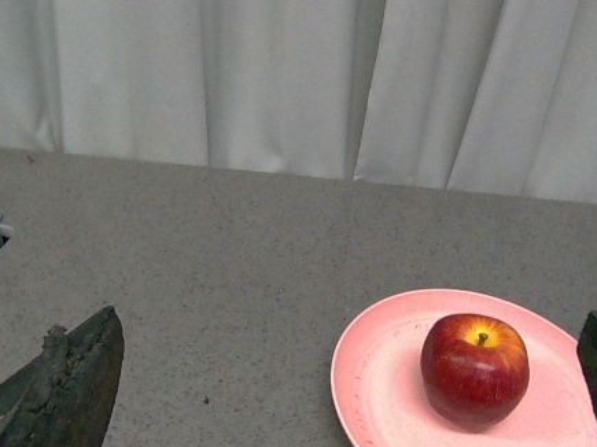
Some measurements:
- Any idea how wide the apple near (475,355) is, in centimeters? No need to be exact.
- I'd estimate 7 cm.
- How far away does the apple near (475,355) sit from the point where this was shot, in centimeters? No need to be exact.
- It's about 38 cm away.
